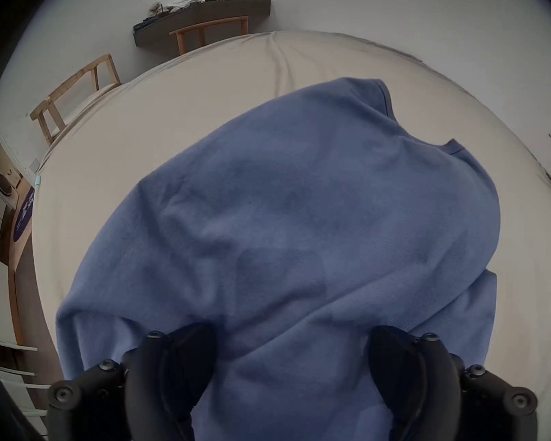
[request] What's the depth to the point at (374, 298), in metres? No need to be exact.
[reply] 0.12 metres
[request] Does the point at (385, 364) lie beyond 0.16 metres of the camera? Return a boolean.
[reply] False
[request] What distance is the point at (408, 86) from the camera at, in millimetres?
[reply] 312 millimetres
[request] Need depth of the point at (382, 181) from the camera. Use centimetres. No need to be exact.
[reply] 15 centimetres
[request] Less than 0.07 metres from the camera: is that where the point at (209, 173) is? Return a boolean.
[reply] False
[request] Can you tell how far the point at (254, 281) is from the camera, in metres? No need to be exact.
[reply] 0.13 metres
